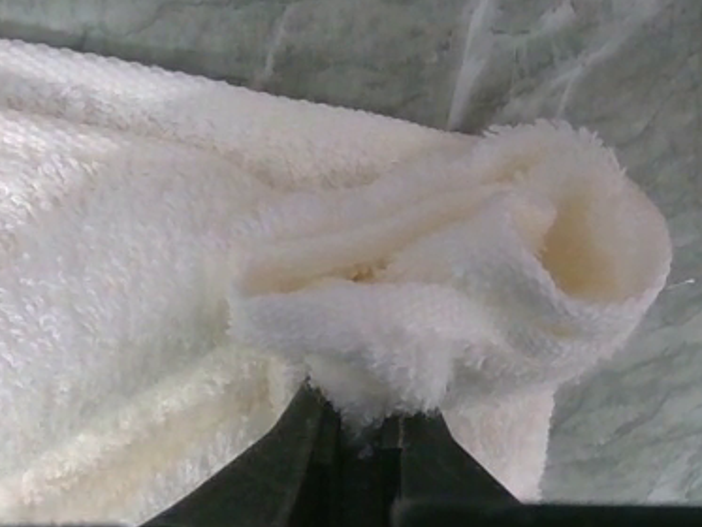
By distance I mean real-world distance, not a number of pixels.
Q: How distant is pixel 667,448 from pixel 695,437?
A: 0.008 meters
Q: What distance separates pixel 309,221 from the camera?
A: 0.136 meters
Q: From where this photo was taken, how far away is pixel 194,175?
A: 0.133 meters
